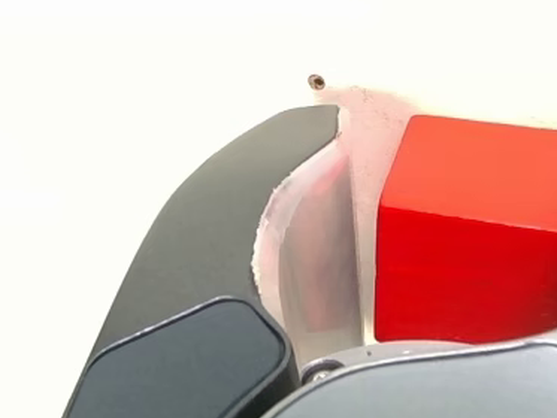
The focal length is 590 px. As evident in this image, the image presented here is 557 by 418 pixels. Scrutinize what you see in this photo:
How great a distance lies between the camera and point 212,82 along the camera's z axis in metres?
0.156

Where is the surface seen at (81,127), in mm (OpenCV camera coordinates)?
(-60, -25, 184)

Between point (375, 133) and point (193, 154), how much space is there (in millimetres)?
56

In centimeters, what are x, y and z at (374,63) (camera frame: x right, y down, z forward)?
(2.3, -3.5, 13.6)

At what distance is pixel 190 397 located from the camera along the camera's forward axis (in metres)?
0.067

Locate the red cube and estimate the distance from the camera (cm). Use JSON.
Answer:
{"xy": [483, 230], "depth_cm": 10.4}

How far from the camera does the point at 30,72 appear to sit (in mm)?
179

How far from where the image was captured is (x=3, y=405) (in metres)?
0.311

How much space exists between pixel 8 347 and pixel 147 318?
22.9cm

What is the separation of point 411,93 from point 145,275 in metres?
0.082

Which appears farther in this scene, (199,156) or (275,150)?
(199,156)

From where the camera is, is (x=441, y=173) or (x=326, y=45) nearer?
(x=441, y=173)

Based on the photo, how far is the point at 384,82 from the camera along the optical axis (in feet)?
0.452

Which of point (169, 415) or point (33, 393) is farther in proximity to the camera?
point (33, 393)

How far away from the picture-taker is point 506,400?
5.5cm

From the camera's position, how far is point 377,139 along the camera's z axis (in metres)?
0.147

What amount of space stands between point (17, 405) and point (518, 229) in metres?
0.281

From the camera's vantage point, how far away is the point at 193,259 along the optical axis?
0.083 metres
